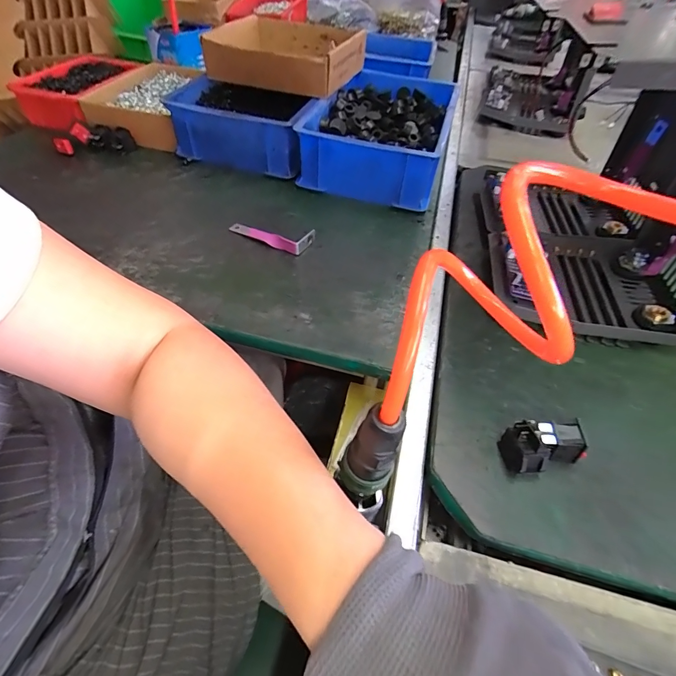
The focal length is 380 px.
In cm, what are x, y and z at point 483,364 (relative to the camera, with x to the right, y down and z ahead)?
(13.9, 2.5, 36.0)

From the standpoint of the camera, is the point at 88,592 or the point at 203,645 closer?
the point at 88,592

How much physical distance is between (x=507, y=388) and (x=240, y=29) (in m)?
0.781

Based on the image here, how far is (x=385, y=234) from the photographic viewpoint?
0.506 m

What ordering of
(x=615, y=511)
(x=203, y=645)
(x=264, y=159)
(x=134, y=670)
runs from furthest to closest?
(x=264, y=159) > (x=203, y=645) > (x=134, y=670) > (x=615, y=511)

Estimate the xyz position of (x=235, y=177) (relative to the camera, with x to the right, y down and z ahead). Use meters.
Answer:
(-0.156, -0.244, 0.574)

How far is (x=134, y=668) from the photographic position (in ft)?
1.030

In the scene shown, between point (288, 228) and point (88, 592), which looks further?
point (288, 228)

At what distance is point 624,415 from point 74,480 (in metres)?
0.464

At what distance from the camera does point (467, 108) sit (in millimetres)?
824

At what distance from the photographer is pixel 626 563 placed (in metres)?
0.257

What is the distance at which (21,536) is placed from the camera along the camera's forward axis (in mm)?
257

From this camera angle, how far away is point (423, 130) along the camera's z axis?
595mm

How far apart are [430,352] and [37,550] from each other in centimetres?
34.9

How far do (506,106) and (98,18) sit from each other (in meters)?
0.951

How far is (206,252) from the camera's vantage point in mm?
454

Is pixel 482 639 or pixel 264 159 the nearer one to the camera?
pixel 482 639

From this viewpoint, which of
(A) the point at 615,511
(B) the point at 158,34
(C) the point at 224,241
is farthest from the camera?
(B) the point at 158,34

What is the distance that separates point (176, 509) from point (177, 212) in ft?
1.205

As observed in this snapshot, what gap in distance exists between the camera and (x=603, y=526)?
27.1cm

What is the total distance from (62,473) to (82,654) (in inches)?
5.85

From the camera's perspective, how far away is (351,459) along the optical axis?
0.195 meters

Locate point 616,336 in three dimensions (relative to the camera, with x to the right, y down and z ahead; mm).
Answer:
(273, -2, 370)
